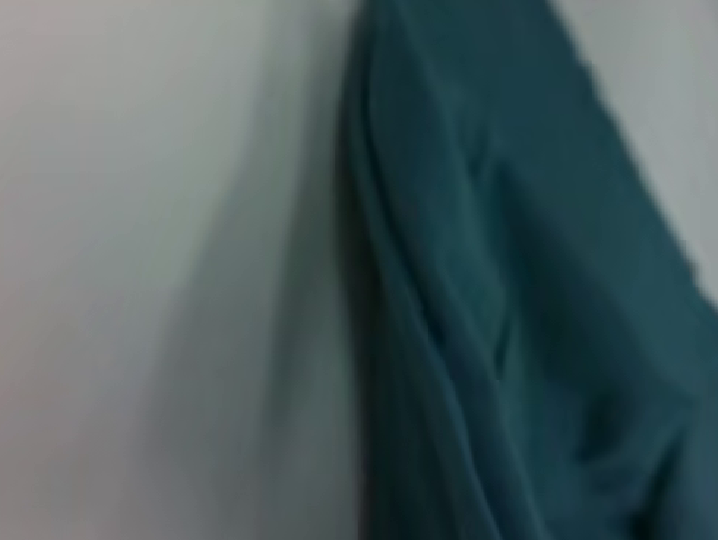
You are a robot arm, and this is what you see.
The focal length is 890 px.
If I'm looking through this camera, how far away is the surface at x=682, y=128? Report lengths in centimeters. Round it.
approximately 69 cm
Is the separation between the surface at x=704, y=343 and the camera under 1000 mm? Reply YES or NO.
YES
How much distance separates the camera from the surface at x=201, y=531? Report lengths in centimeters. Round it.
approximately 20 cm
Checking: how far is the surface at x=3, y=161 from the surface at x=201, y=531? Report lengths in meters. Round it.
approximately 0.09 m
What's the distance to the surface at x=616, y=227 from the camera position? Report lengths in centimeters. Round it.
approximately 50 cm
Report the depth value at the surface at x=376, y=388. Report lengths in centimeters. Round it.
approximately 27 cm
